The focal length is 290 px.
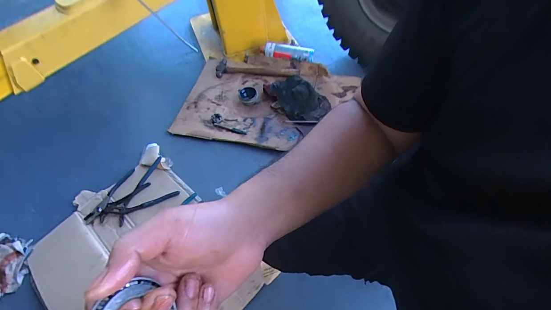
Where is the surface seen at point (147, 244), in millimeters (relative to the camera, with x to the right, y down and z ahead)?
(-81, 57, 183)

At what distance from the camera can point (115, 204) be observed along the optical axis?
0.897 metres

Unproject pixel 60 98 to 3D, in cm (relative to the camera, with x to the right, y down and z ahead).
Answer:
(-95.8, -25.3, 128.2)

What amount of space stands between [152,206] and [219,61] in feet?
2.230

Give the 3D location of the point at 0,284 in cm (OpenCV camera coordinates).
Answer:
(-76.6, 36.1, 80.0)

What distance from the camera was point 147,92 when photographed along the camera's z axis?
52.47 inches

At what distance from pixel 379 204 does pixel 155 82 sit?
3.880 ft

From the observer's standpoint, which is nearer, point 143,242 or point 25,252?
point 143,242

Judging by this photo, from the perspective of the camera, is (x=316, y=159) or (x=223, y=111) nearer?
(x=316, y=159)

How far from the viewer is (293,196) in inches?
10.48

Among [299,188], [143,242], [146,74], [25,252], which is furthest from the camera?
[146,74]

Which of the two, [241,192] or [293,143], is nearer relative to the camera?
[241,192]

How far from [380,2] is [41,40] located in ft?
3.393

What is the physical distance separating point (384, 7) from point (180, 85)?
0.908 m

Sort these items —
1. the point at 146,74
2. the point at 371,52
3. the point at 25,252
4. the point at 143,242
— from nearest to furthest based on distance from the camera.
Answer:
the point at 143,242 → the point at 25,252 → the point at 371,52 → the point at 146,74

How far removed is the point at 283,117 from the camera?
1.050 meters

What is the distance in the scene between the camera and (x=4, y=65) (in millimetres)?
695

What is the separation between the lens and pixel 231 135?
1.006 meters

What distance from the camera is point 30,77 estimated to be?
0.744 meters

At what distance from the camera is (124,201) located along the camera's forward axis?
894mm

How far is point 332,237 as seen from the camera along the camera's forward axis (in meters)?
0.470

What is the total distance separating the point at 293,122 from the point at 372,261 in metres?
0.651

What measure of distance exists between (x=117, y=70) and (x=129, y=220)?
2.436ft
